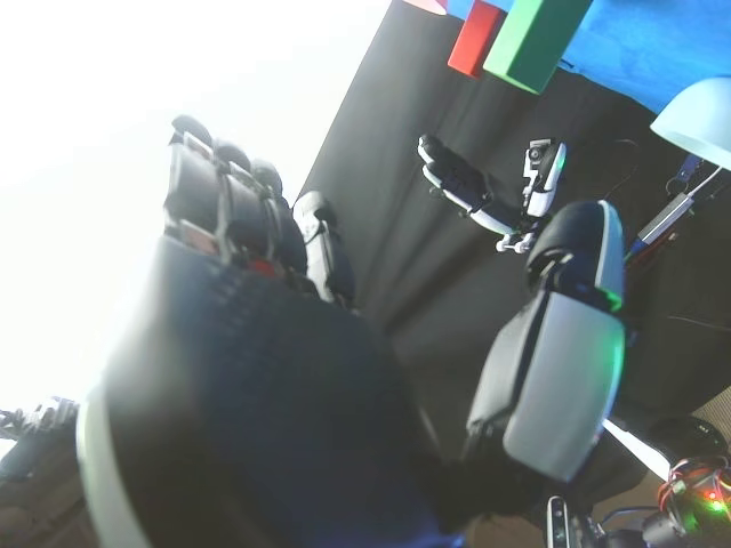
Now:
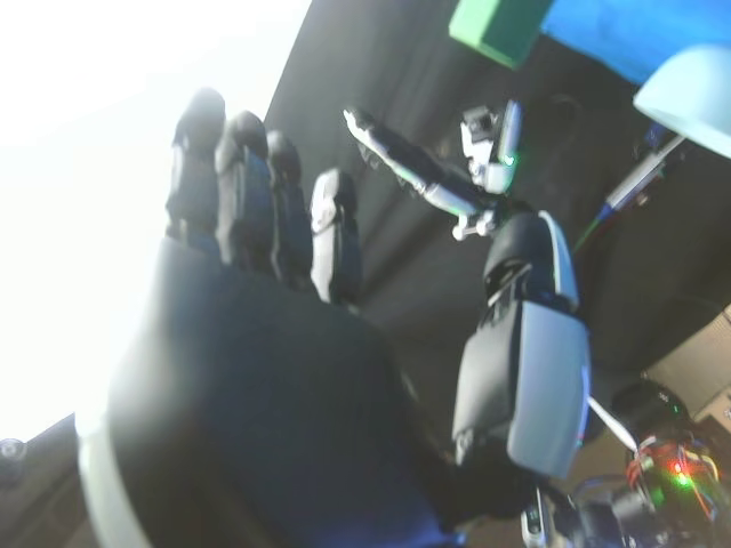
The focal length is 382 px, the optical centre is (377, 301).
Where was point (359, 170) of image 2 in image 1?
[398, 203]
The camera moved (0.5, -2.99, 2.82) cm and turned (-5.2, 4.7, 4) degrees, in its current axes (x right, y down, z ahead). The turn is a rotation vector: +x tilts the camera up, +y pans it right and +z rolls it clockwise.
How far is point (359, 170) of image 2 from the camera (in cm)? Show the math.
In image 1: (398, 203)
Lens distortion: small
With the camera's turn undone = (398, 203) rotated by (5.2, -4.7, -4) degrees = (358, 165)
Parallax in y = 165 - 170 = -5 px, too small to triangulate
Estimated depth: about 81.7 cm
